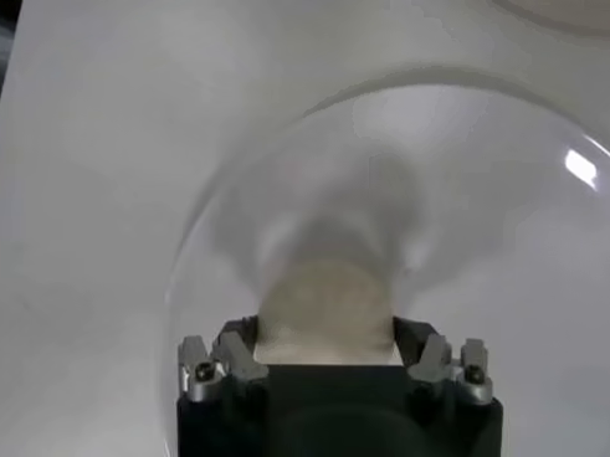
Prompt: Please tell me the depth of the plate at x=526, y=248 as seen from the camera. In centimetres, please.
Response: about 25 cm

Prompt: I'd like the distance from the camera to the surface at x=339, y=119. In centimetres, please.
Response: about 24 cm

Prompt: Could you estimate how far the surface at x=573, y=293 is from the camera (centimetres)?
Response: about 25 cm

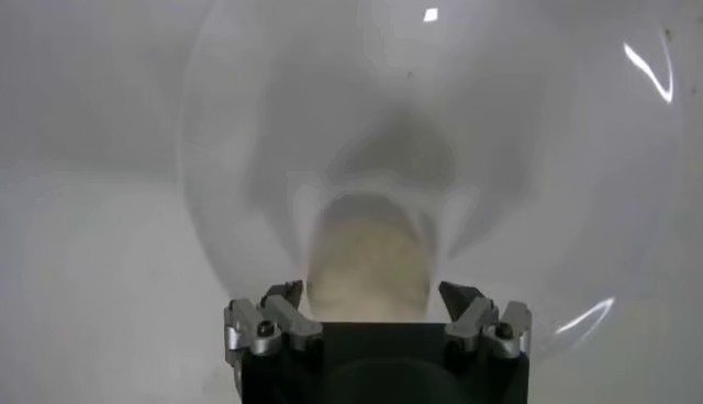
Prompt: Please tell me the depth of the bun at x=365, y=265 as seen from the camera. In centimetres, please.
Response: about 25 cm

Prompt: I'd like the distance from the camera to the surface at x=301, y=63. In centimetres, please.
Response: about 23 cm

Prompt: Could you estimate how far the surface at x=210, y=132 is from the camera (centimetres)?
Response: about 23 cm

